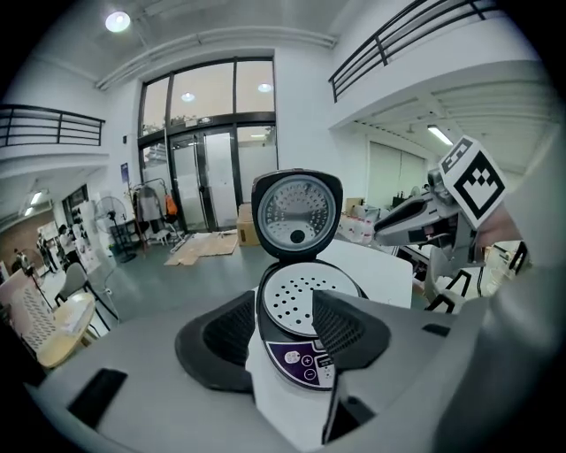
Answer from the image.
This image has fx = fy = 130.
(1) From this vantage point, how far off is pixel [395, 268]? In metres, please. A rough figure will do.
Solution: 0.59 metres
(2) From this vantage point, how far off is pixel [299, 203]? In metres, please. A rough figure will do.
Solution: 0.37 metres
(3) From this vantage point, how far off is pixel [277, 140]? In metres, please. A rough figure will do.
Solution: 2.62 metres
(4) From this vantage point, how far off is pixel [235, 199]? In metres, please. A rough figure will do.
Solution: 2.98 metres
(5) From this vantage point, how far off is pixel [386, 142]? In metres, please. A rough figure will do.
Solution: 2.90 metres
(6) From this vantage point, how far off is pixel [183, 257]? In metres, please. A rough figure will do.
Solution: 2.03 metres
